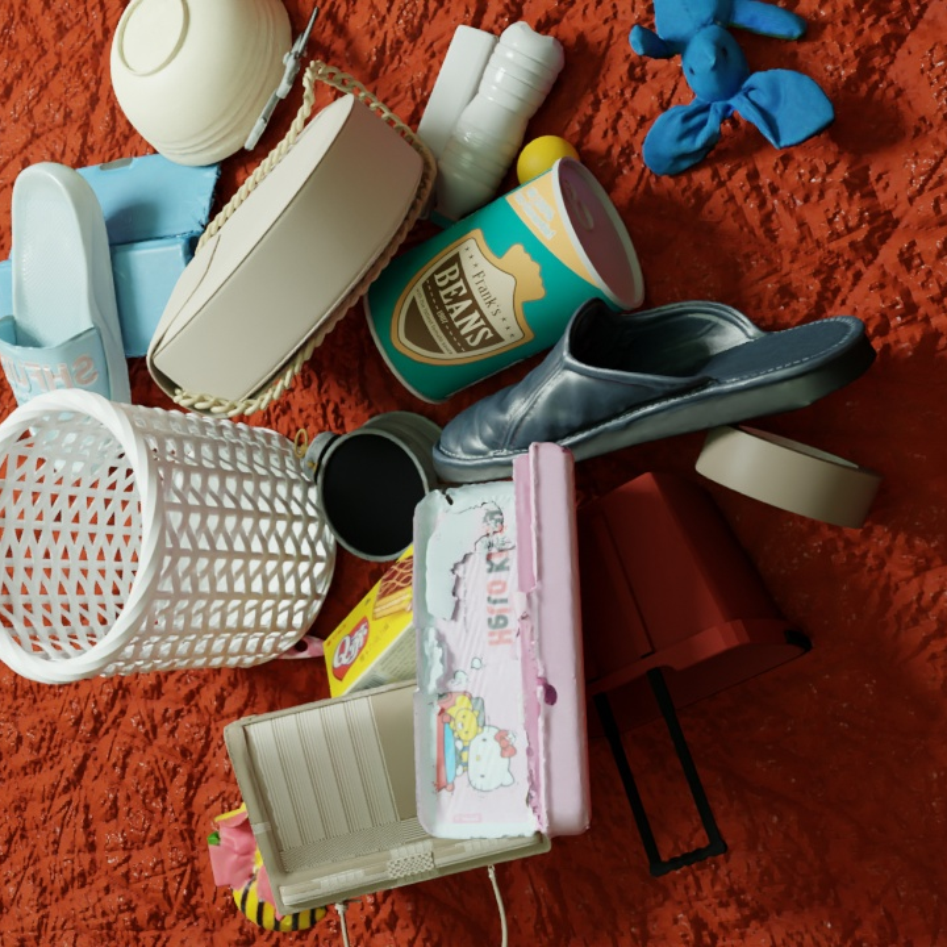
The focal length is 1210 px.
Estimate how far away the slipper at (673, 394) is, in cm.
69.1
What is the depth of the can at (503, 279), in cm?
75.4
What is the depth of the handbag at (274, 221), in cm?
78.5
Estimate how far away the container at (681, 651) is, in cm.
68.3
